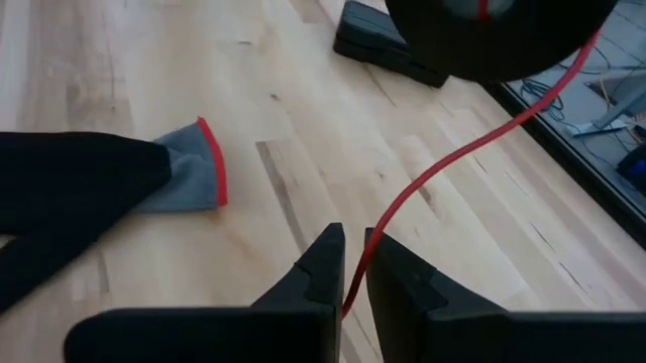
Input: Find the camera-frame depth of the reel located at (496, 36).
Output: It's roughly 0.101 m from the lens.
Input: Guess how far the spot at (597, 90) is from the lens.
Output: 2.639 m, roughly.
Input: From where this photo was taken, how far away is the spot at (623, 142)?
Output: Approximately 2.196 m.
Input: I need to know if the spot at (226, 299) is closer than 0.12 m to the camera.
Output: No.
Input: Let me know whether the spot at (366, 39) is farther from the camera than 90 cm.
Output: No.
